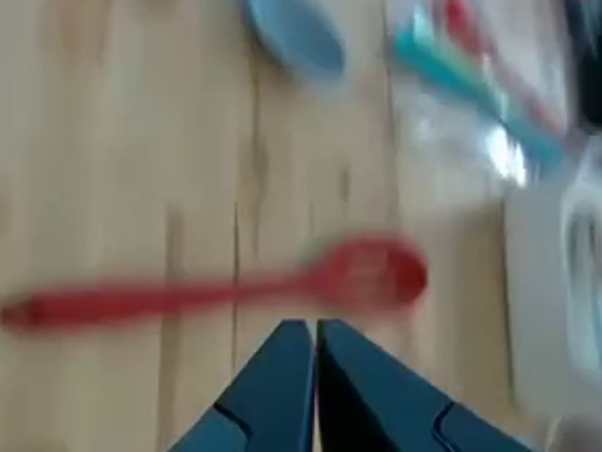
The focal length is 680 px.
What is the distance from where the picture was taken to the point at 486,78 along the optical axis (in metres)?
0.59

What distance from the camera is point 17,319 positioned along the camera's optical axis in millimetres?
323

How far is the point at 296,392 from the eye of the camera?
0.08m

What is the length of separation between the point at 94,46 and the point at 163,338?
0.584 ft

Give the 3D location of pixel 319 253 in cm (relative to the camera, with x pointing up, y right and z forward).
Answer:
(-1.8, 1.1, 44.4)

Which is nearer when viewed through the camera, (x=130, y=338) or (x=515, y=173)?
(x=130, y=338)

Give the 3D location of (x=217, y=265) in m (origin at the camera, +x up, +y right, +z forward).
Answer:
(-0.024, -0.050, 0.401)

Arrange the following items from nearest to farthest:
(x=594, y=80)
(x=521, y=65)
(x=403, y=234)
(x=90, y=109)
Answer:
(x=594, y=80)
(x=90, y=109)
(x=403, y=234)
(x=521, y=65)

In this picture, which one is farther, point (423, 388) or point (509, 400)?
point (509, 400)

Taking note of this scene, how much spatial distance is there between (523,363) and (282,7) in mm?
303

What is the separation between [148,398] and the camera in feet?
1.16

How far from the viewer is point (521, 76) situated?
2.047 ft

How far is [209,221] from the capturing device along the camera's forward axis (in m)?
0.41

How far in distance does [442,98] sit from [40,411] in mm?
386

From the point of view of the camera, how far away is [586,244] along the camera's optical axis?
0.57 meters

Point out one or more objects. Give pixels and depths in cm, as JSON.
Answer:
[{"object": "red spoon", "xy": [221, 292], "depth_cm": 38.4}]

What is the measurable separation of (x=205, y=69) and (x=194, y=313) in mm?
161

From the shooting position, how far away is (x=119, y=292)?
35.7 centimetres
